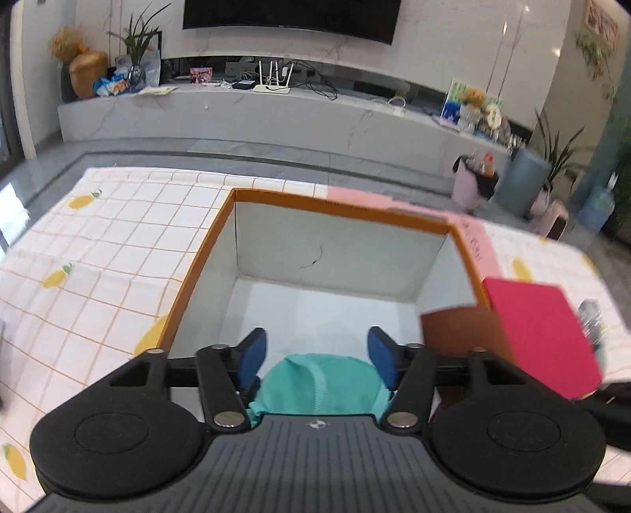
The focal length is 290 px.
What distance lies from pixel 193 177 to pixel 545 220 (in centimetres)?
173.1

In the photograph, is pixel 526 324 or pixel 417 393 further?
pixel 526 324

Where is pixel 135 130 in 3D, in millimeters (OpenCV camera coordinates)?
(-1124, -836, 1445)

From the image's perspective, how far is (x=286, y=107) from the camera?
1.385 metres

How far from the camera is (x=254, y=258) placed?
29.8 cm

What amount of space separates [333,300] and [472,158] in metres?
1.341

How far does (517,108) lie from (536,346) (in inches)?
79.90

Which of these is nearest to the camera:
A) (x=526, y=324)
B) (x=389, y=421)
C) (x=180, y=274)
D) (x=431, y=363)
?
(x=389, y=421)

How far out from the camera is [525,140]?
1.547m

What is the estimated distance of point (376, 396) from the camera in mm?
203

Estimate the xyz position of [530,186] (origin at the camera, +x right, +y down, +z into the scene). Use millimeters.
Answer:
(1232, -446, 1327)

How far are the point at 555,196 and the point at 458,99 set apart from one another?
1262mm

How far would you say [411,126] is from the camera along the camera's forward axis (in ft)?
4.583

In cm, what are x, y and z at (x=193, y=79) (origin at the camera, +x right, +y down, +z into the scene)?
(-76.2, -114.3, 145.1)

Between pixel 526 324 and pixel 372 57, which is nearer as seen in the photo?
pixel 526 324

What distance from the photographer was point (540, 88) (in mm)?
1259

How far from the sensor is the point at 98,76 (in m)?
1.231

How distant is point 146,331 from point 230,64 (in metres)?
1.738

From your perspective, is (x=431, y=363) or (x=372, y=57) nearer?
(x=431, y=363)

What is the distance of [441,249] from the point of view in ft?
0.870

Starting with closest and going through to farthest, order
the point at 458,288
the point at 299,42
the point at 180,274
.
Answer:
the point at 458,288, the point at 180,274, the point at 299,42

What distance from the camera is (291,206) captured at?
254mm

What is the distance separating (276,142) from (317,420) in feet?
5.394
